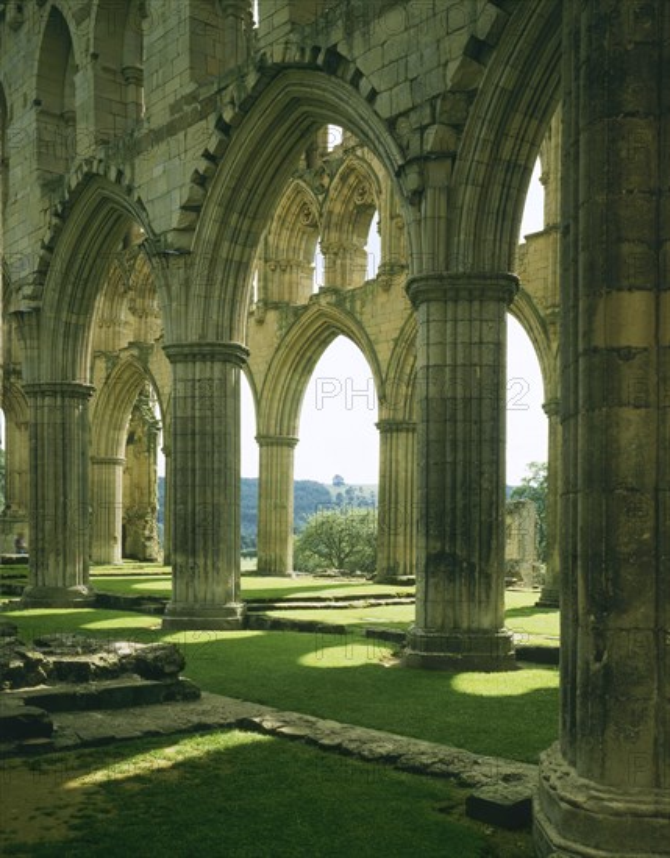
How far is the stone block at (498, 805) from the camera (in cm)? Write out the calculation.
Endpoints: (465, 802), (532, 812)
Real span ≈ 32.9 cm
Span in pixels = √((532 - 465)² + (812 - 802)²) = 68 px
Focal length ≈ 1050 px
Depth = focal length · real span / span in pixels = 1050 · 32.9 / 68 = 508.0 cm
